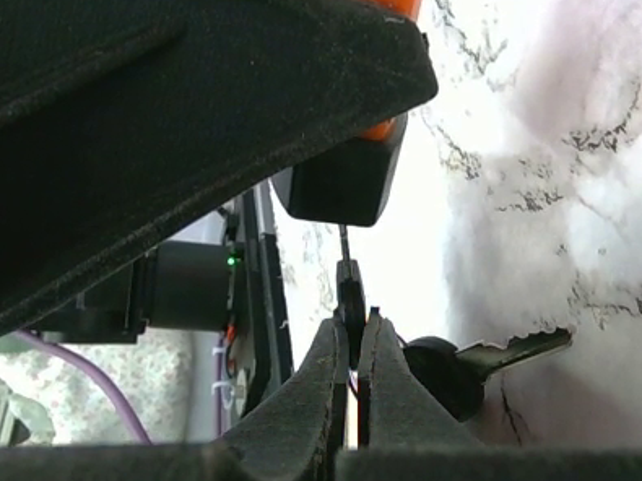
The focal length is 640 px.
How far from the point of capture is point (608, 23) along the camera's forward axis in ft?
0.375

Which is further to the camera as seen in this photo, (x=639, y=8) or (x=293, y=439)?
(x=639, y=8)

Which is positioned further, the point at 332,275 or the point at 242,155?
the point at 332,275

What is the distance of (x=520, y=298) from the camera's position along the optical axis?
0.133 metres

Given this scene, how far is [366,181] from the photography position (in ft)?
0.349

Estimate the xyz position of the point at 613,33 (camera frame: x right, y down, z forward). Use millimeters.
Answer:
(54, -38, 113)

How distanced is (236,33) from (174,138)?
0.017 meters

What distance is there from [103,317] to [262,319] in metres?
0.098

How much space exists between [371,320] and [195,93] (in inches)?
2.75

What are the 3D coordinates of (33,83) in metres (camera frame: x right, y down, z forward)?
(-0.035, -0.019, 0.083)

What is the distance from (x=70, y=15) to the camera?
0.081 meters

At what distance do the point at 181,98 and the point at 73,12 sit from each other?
16 millimetres

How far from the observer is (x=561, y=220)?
4.81 inches

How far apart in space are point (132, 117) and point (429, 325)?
110 mm

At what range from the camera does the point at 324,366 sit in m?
0.111

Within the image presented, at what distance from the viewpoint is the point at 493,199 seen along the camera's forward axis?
14.9cm

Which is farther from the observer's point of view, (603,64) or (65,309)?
(65,309)

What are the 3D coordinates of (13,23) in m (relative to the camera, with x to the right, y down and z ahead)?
(-0.037, -0.026, 0.080)

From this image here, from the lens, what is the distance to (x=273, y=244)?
40.7cm

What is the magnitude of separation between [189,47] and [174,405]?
723mm

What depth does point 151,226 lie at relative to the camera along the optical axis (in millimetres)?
92

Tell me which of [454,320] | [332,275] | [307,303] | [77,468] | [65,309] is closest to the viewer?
[77,468]

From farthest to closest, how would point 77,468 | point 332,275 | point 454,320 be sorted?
point 332,275 → point 454,320 → point 77,468
